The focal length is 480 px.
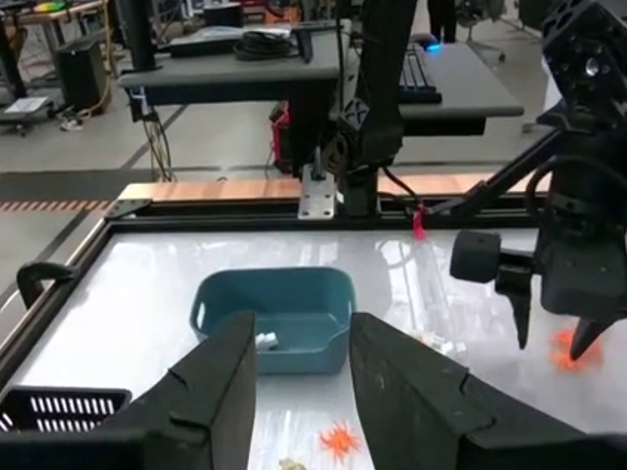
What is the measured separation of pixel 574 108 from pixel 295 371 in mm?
308

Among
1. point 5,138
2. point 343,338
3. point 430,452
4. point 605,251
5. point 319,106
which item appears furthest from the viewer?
point 5,138

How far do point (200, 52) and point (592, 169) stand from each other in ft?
2.987

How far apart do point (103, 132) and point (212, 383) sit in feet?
13.303

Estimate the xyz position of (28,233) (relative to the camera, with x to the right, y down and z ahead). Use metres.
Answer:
(-1.511, -0.010, 2.394)

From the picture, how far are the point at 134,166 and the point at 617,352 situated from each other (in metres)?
3.042

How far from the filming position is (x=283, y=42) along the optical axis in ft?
3.369

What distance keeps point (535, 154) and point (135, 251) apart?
1.741 feet

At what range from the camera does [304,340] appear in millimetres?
492

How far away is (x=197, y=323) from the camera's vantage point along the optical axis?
0.450 metres

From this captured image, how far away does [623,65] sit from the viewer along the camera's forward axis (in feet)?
1.116

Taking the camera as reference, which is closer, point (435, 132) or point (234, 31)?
point (435, 132)

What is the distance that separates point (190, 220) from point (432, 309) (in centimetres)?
36.2

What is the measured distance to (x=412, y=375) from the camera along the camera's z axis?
0.076 m

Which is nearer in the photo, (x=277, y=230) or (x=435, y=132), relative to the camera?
(x=277, y=230)

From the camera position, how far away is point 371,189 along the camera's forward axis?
67.2cm

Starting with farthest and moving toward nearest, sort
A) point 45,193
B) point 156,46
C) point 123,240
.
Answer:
point 45,193 > point 156,46 > point 123,240

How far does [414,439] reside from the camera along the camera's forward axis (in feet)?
0.240

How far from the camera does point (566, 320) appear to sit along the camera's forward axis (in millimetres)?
510

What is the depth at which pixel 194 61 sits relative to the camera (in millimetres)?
1031

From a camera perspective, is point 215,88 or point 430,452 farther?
point 215,88

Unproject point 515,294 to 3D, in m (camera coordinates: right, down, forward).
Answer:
(0.172, 0.052, 0.433)

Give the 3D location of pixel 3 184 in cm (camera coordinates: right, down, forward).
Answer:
(-202.1, -33.2, 292.8)
